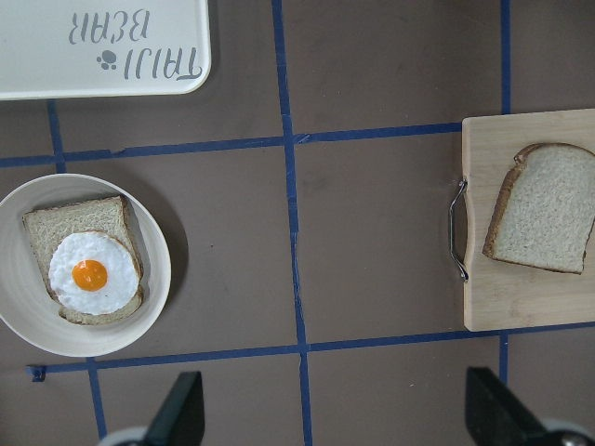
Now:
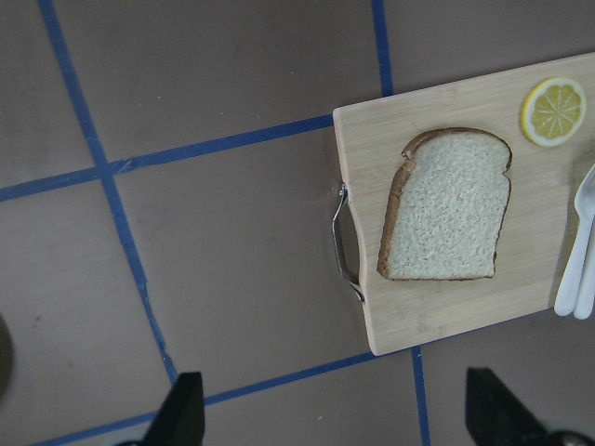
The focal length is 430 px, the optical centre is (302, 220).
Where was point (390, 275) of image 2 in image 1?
[495, 255]
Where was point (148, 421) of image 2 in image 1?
[271, 354]
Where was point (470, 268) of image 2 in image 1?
[563, 262]
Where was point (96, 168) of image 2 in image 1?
[283, 137]
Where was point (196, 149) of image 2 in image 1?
[357, 133]
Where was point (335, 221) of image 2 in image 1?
[452, 206]
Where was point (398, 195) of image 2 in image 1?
[509, 189]
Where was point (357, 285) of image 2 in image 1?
[462, 264]
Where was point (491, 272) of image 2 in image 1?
[580, 269]
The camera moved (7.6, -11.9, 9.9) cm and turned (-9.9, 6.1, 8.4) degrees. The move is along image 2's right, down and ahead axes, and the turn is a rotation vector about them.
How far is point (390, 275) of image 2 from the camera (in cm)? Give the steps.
Match in image 1: (495, 255)
Lens distortion: small
With the camera's turn undone = (495, 255) rotated by (9.9, -6.1, -8.4) degrees = (441, 156)
Disparity in y = 156 - 275 = -119 px
Pixels from centre = 156 - 220 = -64 px
Depth = (focal length * move down - pixels from centre * move ahead) / disparity = (430 * (-11.9) - (-64) * 9.9) / (-119) = (-5117 - (-633.6)) / (-119) = -4483.4 / (-119) = 37.7 cm
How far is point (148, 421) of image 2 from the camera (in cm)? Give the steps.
Match in image 1: (271, 354)
Lens distortion: small
With the camera's turn undone = (271, 354) rotated by (9.9, -6.1, -8.4) degrees = (241, 283)
Disparity in y = 283 - 421 = -138 px
Pixels from centre = 283 - 220 = 63 px
Depth = (focal length * move down - pixels from centre * move ahead) / disparity = (430 * (-11.9) - 63 * 9.9) / (-138) = (-5117 - 623.7) / (-138) = -5740.7 / (-138) = 41.6 cm
